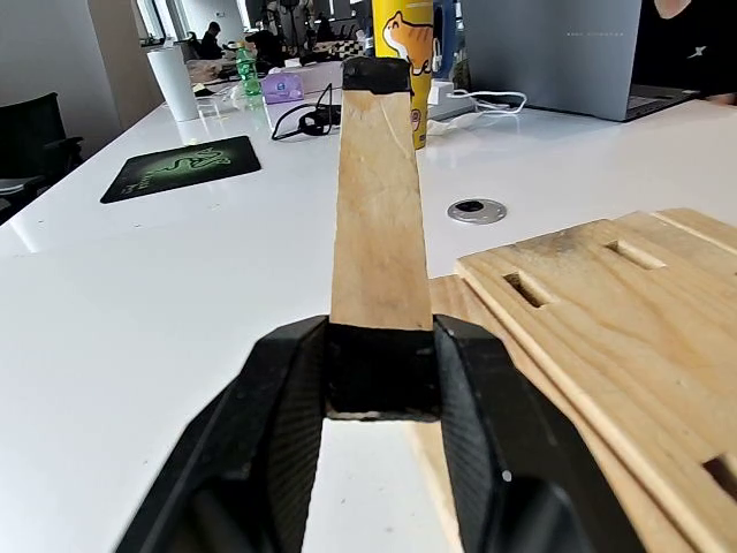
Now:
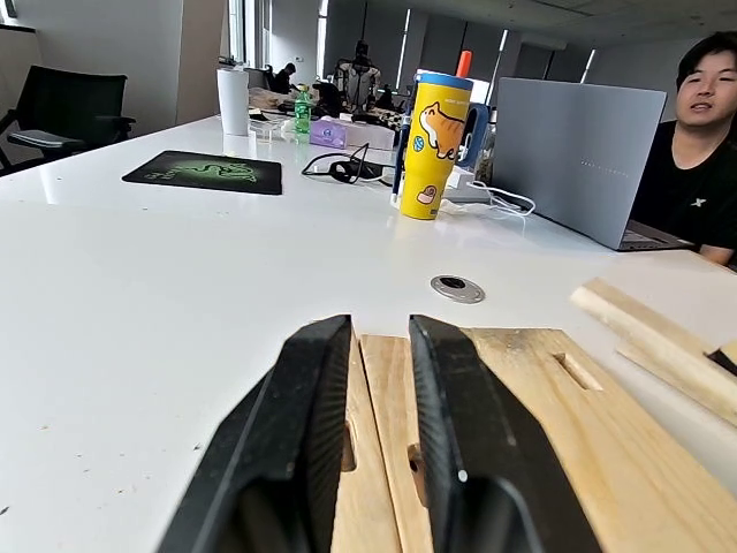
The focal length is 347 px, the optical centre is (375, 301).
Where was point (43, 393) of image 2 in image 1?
[132, 425]
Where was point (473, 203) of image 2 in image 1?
[460, 115]
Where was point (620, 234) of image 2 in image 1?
[624, 103]
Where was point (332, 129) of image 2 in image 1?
[285, 81]
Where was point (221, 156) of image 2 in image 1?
[184, 147]
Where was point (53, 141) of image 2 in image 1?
[14, 185]
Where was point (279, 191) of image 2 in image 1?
[257, 166]
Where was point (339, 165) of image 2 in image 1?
[307, 118]
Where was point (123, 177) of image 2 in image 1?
[101, 200]
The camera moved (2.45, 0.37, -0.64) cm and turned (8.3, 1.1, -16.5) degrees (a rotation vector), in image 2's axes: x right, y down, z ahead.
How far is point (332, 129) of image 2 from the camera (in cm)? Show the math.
Match in image 1: (285, 81)
Lens distortion: small
Without the rotation = (285, 81) rotated by (-8.3, -1.1, 16.5) degrees = (340, 129)
Shift in x = 340 - 332 = 8 px, too small to triangulate
Estimated depth ≈ 112.6 cm
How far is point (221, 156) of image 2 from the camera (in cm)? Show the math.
Match in image 1: (184, 147)
Lens distortion: small
Without the rotation = (184, 147) rotated by (-8.3, -1.1, 16.5) degrees = (230, 157)
Shift in x = 230 - 221 = 9 px, too small to triangulate
Estimated depth ≈ 78.7 cm
